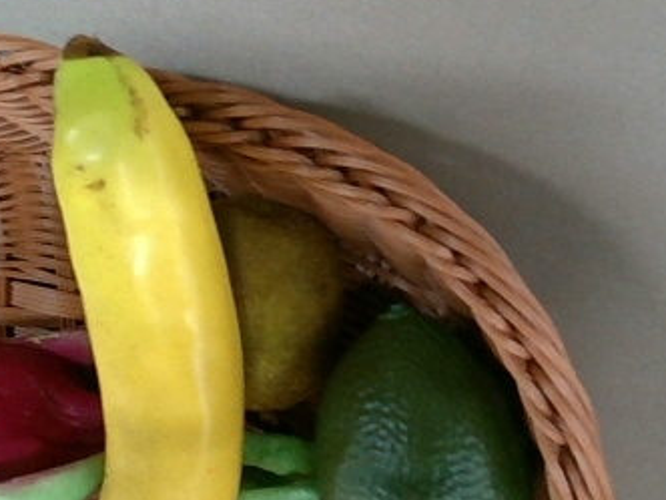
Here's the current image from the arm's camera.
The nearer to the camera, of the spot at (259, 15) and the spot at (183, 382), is the spot at (183, 382).
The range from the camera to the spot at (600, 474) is 19.2 centimetres.
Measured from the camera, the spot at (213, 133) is 21.9 centimetres away.
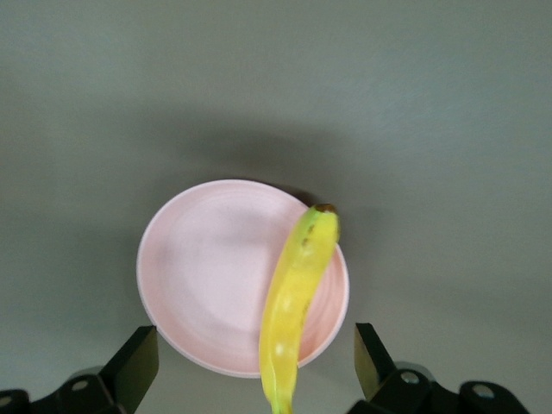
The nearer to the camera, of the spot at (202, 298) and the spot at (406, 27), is the spot at (406, 27).
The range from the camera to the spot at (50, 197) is 33.3 centimetres.
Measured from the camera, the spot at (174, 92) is 29.0 centimetres away.
